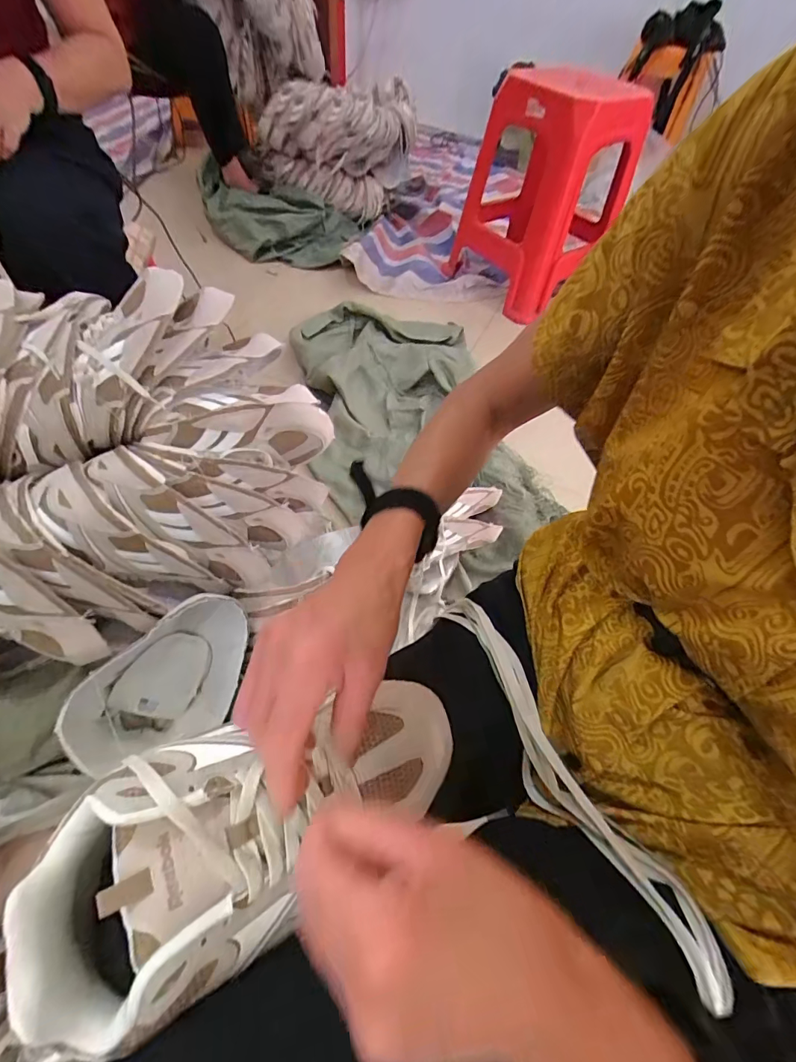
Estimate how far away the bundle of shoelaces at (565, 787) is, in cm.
31.2
